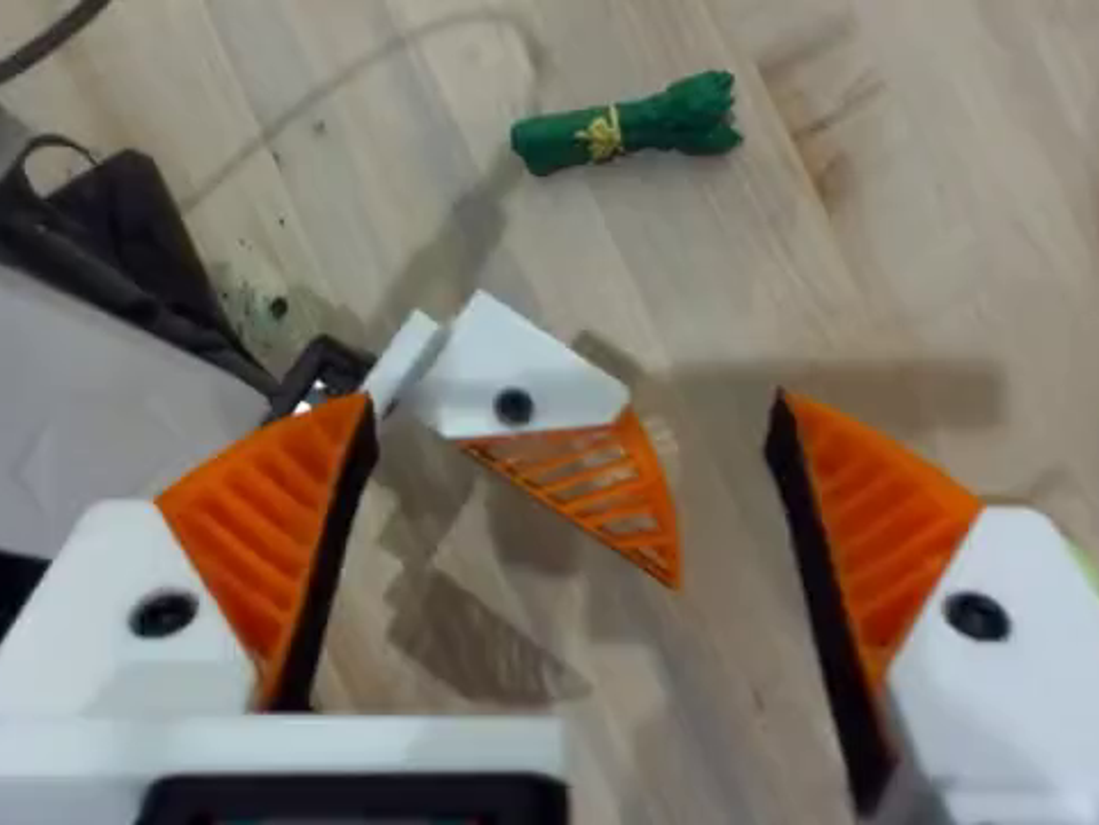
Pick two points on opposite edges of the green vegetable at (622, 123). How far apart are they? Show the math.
Real span ≈ 9.9 cm
Endpoints: (512, 137), (733, 110)
Span in pixels = √((733 - 512)² + (137 - 110)²) = 223 px
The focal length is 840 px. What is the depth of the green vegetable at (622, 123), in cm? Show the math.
Depth = focal length · real span / span in pixels = 840 · 9.9 / 223 = 37.3 cm
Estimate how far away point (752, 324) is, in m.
0.390
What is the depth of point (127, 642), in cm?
11.2
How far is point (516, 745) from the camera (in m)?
0.096
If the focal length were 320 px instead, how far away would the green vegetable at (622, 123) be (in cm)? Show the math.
Depth = focal length · real span / span in pixels = 320 · 9.9 / 223 = 14.2 cm
